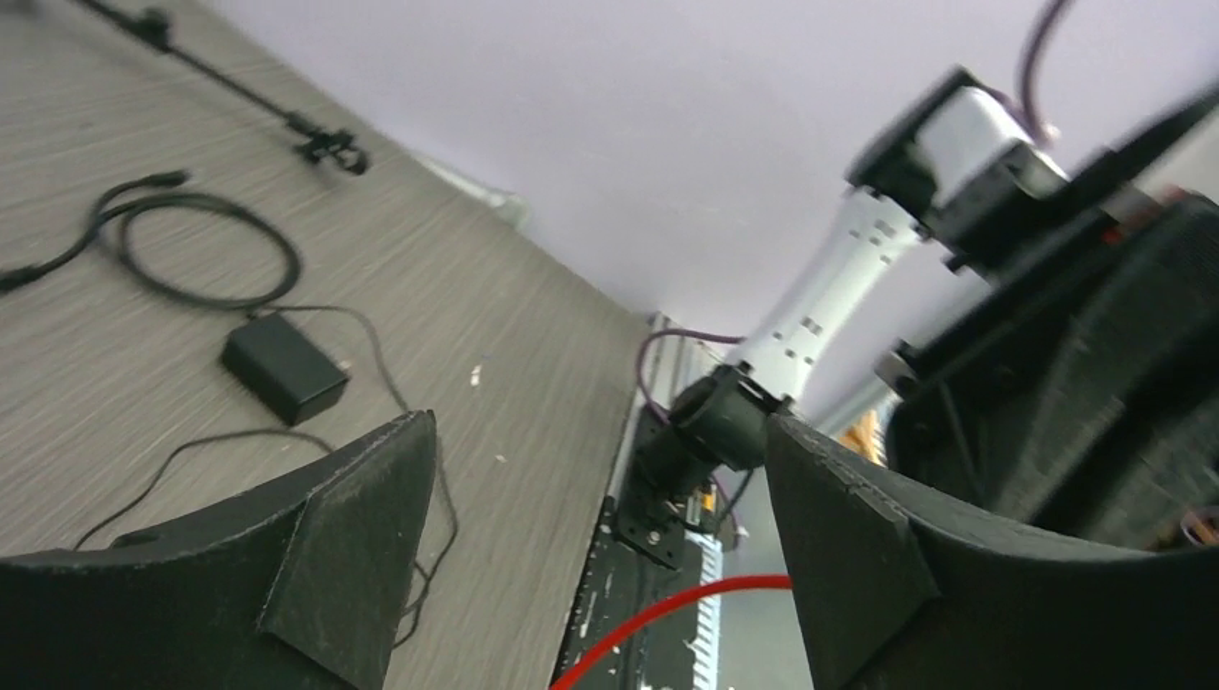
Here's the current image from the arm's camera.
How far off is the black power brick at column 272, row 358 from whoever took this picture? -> 40.9 centimeters
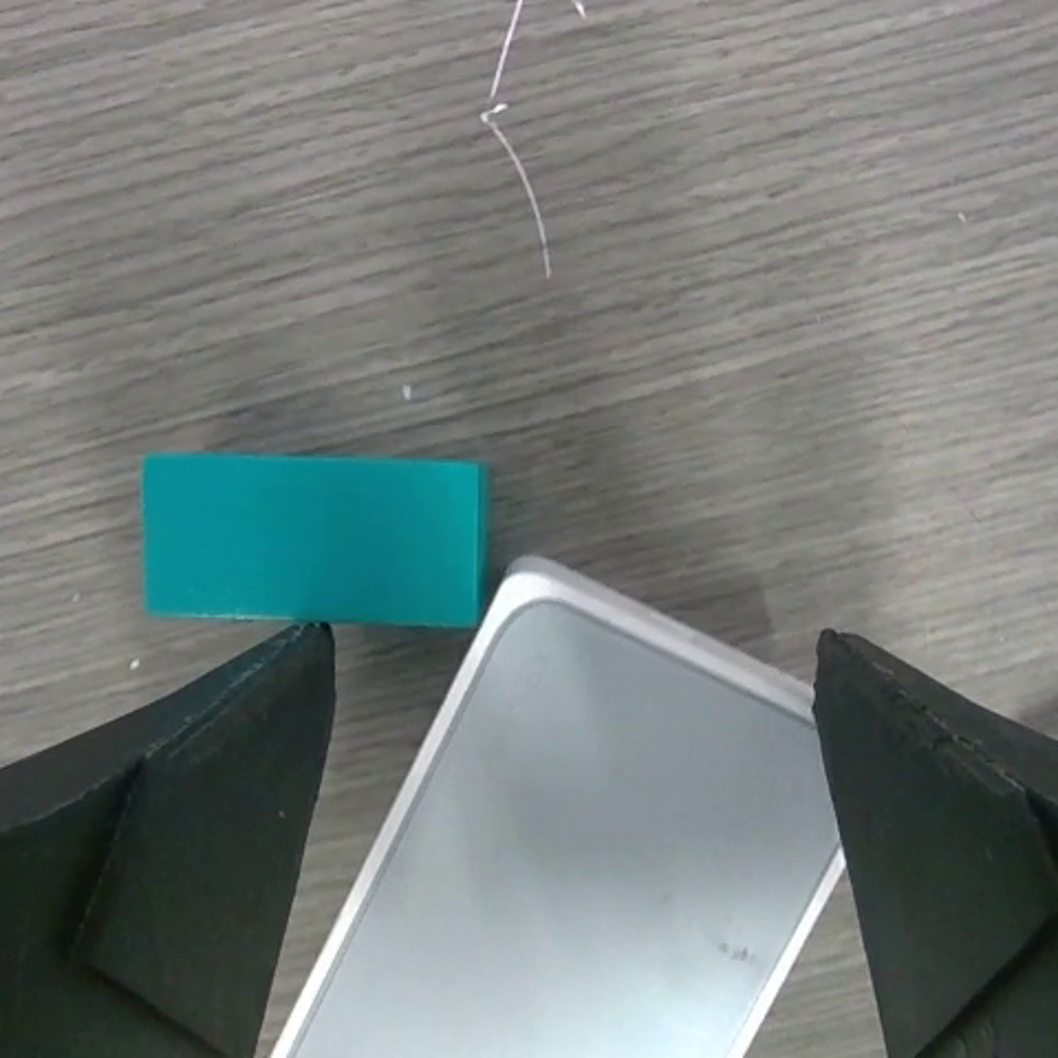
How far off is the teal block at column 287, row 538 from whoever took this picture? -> 14.0 centimeters
